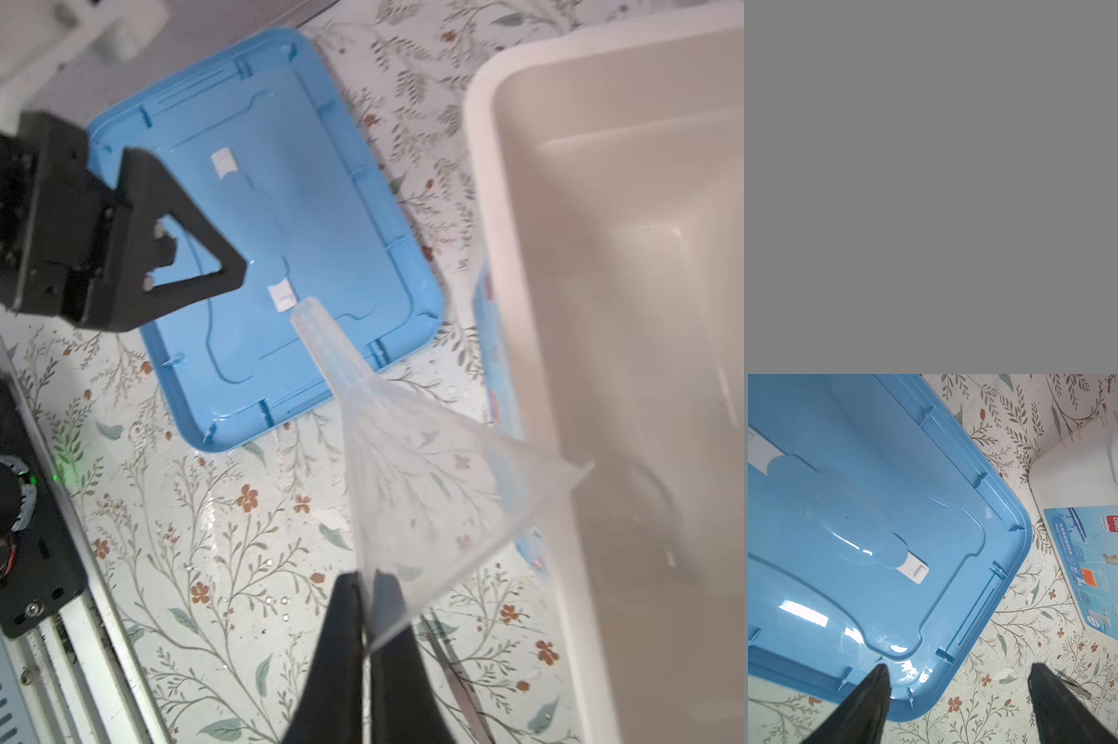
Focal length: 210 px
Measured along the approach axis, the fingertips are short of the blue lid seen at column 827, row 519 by 4 inches.
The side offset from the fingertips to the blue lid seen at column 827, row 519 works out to 4 inches left.
